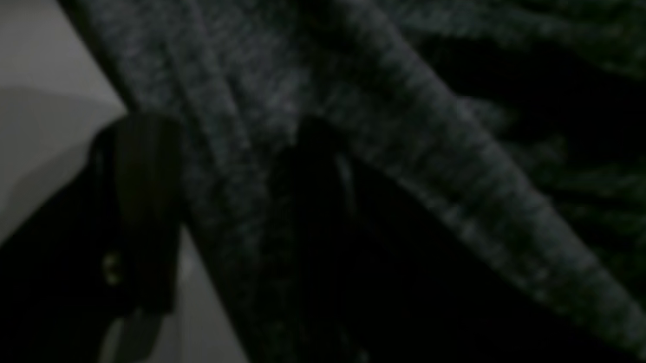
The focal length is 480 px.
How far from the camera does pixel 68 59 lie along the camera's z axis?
0.117 metres

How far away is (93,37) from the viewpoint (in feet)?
0.388

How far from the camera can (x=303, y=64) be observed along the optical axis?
0.110 meters

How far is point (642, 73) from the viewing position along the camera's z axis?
0.101 metres

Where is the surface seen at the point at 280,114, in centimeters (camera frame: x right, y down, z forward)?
(-1.0, -1.5, 10.7)

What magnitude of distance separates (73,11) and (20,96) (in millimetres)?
27

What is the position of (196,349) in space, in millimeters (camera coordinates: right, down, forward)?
(-29, 38, 104)

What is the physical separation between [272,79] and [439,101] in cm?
3.6

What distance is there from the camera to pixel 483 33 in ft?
0.371

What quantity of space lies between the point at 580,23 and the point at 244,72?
70 mm

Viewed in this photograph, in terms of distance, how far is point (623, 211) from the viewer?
0.351ft

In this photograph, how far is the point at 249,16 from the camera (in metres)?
0.112

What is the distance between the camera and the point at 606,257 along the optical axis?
0.104m

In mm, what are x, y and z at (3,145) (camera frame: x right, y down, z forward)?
(-84, -10, 112)

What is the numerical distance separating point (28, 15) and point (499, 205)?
12.6cm

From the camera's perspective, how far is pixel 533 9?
114 mm

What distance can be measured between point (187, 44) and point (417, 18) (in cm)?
5.5
